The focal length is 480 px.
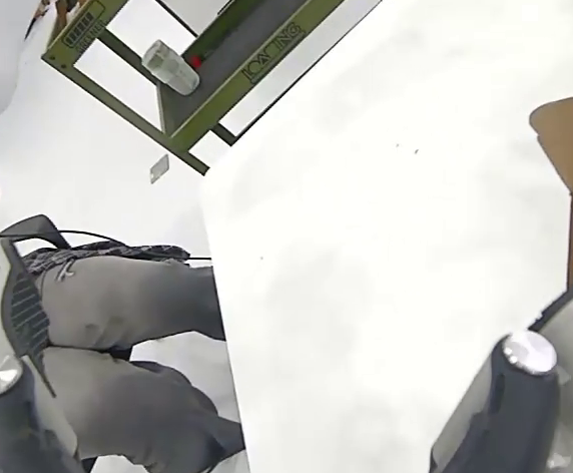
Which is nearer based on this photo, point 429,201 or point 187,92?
point 429,201

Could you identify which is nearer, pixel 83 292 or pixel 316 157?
pixel 316 157

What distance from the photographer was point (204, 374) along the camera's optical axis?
4.486 ft

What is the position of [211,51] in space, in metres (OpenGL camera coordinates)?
(-0.217, 0.497, -1.271)

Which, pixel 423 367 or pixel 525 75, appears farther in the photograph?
pixel 525 75

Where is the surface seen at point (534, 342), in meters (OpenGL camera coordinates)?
(0.040, -0.018, -0.081)

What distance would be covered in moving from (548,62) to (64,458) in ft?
1.35

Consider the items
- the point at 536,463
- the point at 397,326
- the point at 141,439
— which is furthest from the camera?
the point at 141,439

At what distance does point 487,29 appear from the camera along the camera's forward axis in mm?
421

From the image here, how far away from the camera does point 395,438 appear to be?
0.33 meters

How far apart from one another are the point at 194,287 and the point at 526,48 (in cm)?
64.3

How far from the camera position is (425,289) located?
1.191 feet

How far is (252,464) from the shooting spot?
0.41 m

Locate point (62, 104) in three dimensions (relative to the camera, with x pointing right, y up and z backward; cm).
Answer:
(-177.1, 101.1, -361.2)

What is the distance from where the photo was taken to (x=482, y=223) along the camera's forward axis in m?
0.35

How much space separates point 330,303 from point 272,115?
11.48 inches

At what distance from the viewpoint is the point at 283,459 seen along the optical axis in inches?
15.27

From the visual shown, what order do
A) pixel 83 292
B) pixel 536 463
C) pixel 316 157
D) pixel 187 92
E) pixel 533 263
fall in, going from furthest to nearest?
pixel 187 92, pixel 83 292, pixel 316 157, pixel 533 263, pixel 536 463

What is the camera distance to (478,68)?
0.41 m

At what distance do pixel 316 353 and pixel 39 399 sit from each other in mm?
344

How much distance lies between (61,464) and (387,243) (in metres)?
0.36

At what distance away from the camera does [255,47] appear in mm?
1099

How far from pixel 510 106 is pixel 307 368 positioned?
0.881ft
